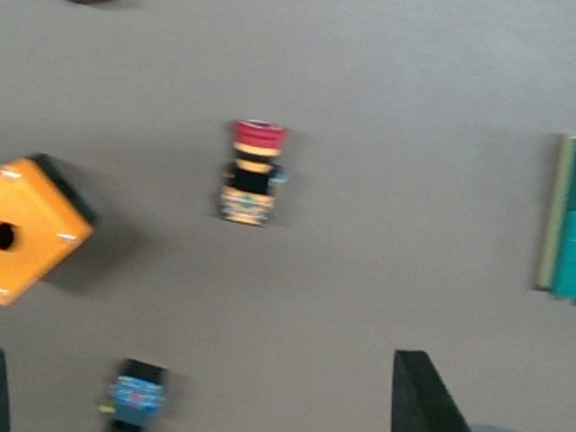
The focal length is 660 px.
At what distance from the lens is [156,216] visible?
0.511m

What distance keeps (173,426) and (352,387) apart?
0.151 metres

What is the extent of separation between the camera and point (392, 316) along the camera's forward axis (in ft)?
1.751

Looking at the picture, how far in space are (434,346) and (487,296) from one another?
0.058 metres

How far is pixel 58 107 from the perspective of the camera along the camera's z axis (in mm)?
489

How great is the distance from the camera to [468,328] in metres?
0.537

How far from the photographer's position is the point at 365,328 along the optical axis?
1.758 ft

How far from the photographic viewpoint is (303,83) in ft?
1.601

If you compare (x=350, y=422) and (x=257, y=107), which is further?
(x=350, y=422)

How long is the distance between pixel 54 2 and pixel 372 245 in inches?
12.04

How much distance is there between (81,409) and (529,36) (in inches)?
18.15

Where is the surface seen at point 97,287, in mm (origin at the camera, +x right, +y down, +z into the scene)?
(-153, 57, 524)

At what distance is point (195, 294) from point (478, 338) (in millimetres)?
228

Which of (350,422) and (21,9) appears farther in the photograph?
(350,422)

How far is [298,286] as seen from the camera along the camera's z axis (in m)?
0.526

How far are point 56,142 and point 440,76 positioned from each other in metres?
0.297

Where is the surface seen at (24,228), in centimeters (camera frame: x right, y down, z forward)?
(-18.3, 0.9, 44.7)

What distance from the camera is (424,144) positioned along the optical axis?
19.72 inches

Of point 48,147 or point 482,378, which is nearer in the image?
point 48,147

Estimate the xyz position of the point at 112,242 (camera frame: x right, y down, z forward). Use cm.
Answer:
(-13.9, 2.0, 51.5)

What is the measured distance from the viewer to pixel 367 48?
0.482 meters

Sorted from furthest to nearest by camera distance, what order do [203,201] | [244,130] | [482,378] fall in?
[482,378] > [203,201] > [244,130]

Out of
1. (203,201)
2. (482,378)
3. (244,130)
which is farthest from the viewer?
(482,378)
